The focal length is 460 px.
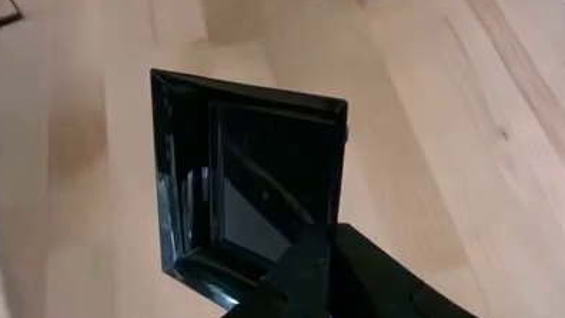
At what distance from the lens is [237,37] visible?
0.414 m

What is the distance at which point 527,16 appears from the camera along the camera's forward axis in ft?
1.338

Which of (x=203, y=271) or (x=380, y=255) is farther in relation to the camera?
(x=203, y=271)

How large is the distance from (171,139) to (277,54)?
0.946ft

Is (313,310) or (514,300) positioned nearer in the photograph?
(313,310)

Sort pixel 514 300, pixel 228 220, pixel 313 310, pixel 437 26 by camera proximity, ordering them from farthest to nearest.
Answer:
pixel 437 26 > pixel 514 300 > pixel 228 220 > pixel 313 310

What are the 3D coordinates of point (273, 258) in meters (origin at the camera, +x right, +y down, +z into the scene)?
(-0.003, 0.028, 0.127)

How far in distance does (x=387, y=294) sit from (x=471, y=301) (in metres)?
0.255

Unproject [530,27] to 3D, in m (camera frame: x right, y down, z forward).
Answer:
(0.215, -0.114, 0.401)

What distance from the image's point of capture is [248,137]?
11.9 cm

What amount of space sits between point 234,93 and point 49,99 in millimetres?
333

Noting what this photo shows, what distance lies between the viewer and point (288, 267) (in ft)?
0.265

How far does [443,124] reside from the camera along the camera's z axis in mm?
358

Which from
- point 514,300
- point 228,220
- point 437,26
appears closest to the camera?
point 228,220

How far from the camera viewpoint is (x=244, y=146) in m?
0.121

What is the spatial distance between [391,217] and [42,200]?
0.847 ft

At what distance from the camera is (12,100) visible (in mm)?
392

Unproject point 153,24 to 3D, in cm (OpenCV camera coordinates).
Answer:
(-11.9, -12.4, 42.8)

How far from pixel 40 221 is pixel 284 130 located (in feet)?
0.953

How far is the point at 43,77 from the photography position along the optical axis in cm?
40.3

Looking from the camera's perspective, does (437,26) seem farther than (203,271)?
Yes

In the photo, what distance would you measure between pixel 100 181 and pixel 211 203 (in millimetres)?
246

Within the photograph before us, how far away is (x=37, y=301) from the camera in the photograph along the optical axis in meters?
0.307
